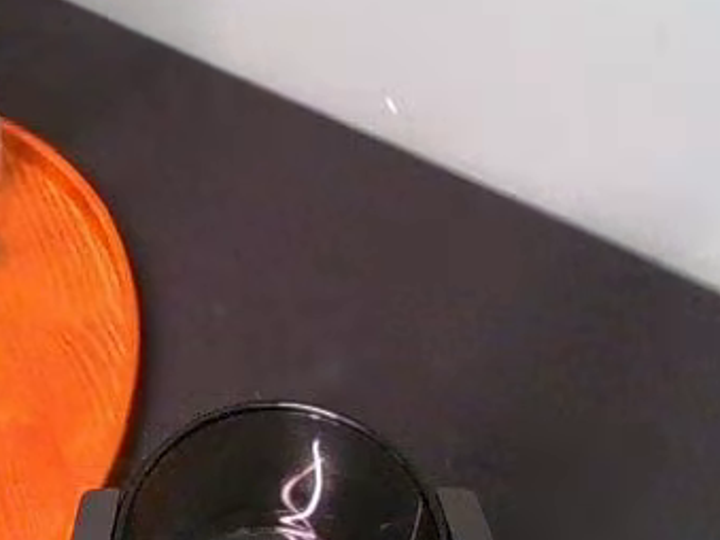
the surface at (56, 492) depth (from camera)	245 millimetres.
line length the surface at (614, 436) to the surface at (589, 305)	61 millimetres.
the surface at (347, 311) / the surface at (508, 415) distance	69 millimetres.
